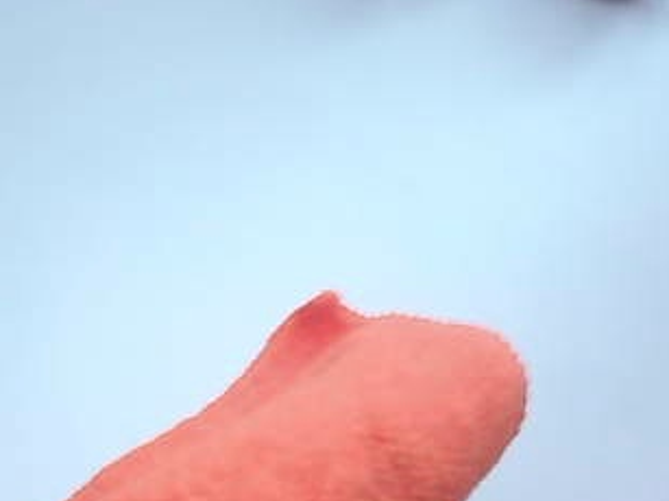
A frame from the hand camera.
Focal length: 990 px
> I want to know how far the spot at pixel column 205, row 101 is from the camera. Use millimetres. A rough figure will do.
Depth: 483 mm.
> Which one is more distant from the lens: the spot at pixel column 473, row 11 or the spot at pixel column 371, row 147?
I'd go with the spot at pixel column 473, row 11.
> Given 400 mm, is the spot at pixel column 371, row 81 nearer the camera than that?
No.
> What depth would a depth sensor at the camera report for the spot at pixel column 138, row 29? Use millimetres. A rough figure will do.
It's 510 mm away.
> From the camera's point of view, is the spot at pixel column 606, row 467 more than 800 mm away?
No.
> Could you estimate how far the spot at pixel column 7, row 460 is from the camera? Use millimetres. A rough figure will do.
The spot at pixel column 7, row 460 sits about 311 mm away.
